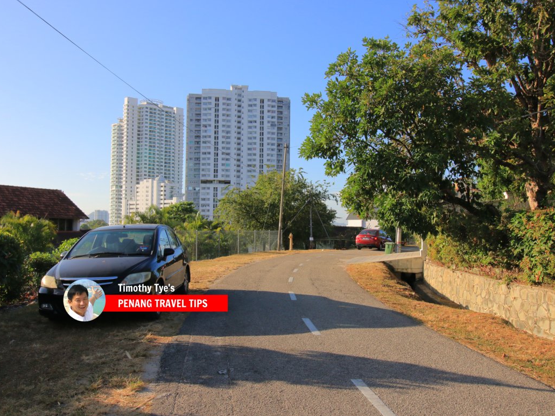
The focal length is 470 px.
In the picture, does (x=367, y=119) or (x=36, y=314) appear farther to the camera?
(x=367, y=119)

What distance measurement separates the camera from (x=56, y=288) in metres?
7.41

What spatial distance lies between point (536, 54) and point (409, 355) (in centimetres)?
1063

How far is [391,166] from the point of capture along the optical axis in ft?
41.3

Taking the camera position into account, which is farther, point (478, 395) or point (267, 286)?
point (267, 286)

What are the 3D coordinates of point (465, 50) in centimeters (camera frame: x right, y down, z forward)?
(554, -464, 1385)

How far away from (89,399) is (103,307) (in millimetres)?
3123

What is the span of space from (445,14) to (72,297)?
13.1m

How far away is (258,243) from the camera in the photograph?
1484 inches

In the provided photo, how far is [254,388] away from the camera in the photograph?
5.04 metres

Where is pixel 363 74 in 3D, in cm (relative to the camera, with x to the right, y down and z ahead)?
(238, -371, 1308)

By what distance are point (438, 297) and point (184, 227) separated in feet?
58.7

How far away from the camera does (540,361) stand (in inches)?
266

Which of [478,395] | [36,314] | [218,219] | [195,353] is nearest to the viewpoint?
[478,395]

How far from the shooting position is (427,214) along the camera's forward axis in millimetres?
13382

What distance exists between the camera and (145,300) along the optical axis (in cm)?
793

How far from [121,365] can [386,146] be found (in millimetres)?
9700

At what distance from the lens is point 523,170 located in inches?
534

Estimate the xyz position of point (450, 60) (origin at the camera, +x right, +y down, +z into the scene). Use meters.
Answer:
(4.84, -4.13, 13.19)

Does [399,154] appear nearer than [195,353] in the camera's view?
No

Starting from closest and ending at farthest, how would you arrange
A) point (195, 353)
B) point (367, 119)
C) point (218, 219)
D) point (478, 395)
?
1. point (478, 395)
2. point (195, 353)
3. point (367, 119)
4. point (218, 219)

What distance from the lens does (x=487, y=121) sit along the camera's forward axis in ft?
40.9

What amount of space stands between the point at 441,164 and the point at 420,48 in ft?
13.7
